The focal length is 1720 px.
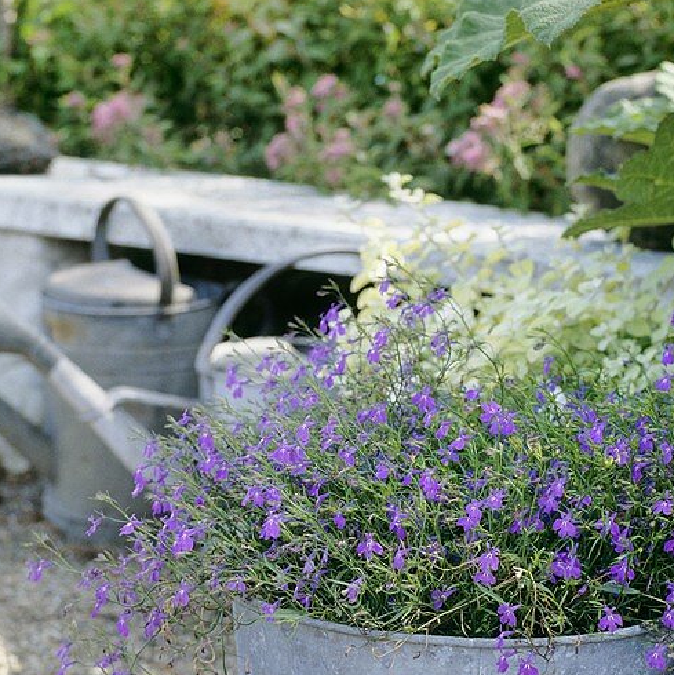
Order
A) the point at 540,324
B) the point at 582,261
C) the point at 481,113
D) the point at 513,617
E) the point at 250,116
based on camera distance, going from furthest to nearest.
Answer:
the point at 250,116 > the point at 481,113 > the point at 582,261 > the point at 540,324 > the point at 513,617

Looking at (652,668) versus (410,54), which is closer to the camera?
(652,668)

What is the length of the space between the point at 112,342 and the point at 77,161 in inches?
63.3

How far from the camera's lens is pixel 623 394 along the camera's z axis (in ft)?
7.44

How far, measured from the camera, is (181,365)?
4.01 m

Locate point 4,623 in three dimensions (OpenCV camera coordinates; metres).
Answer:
(-0.72, 0.62, 3.72)

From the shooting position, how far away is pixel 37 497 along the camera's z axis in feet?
15.2

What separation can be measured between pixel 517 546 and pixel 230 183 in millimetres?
2891

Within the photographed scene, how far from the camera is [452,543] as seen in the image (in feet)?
6.73

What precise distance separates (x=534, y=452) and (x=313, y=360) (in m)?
0.46

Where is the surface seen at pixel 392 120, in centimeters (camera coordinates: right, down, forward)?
(15, -60, 479)

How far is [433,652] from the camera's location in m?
1.98

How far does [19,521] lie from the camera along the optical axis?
4.46 meters

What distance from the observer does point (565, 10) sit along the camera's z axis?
7.32ft

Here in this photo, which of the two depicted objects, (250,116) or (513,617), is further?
(250,116)

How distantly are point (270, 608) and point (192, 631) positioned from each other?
0.22m

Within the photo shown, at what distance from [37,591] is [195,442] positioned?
4.76 ft

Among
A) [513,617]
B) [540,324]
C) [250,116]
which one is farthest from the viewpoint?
[250,116]

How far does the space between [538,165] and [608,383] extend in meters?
2.16

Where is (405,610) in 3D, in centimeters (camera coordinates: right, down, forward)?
(8, 32, 199)

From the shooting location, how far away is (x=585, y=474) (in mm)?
2095

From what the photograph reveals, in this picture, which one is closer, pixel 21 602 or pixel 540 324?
pixel 540 324

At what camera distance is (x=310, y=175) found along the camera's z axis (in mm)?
4771
